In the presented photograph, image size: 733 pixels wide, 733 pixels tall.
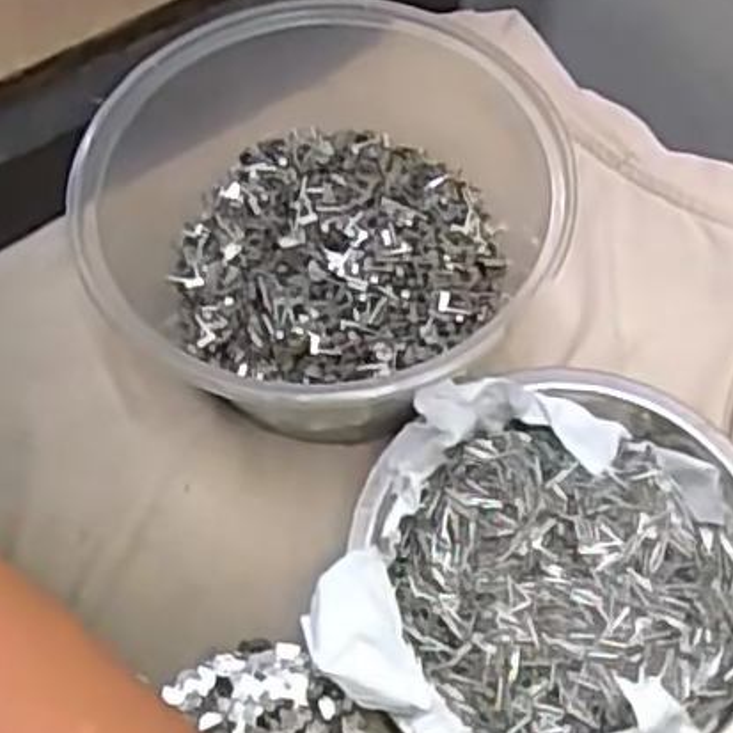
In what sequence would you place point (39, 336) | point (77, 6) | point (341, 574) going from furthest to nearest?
point (77, 6), point (39, 336), point (341, 574)

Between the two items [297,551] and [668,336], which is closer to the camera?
[297,551]

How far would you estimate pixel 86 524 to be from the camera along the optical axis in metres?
0.330

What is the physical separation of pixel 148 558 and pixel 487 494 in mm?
104

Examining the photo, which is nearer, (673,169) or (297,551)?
(297,551)

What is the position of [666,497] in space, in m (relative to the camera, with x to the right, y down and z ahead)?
(0.092, 0.040, 0.328)

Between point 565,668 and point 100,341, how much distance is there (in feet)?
0.588

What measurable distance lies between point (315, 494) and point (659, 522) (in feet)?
0.348

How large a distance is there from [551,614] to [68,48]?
0.837ft

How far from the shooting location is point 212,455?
0.346 metres

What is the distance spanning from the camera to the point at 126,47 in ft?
1.303

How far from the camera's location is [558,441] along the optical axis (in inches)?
13.17

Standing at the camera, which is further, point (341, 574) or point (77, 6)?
point (77, 6)

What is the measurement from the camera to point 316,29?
33.2 cm

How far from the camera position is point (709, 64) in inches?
16.13

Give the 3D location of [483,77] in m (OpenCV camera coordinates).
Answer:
(0.037, -0.091, 0.326)

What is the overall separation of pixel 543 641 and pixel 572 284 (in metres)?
0.122

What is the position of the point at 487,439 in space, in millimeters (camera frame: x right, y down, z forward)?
(38, 23, 338)

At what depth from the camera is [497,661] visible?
310mm

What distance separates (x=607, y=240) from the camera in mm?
377

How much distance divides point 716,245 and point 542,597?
143 mm

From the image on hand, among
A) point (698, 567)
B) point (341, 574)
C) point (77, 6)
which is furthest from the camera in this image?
point (77, 6)

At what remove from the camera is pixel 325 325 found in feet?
1.079
